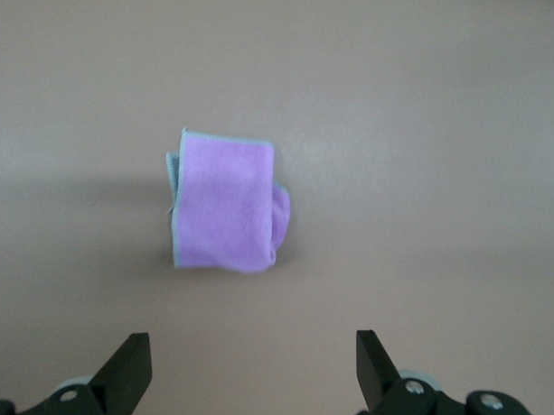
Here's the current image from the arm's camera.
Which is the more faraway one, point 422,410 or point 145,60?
point 145,60

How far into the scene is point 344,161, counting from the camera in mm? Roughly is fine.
417 mm

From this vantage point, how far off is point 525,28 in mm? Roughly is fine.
416 mm

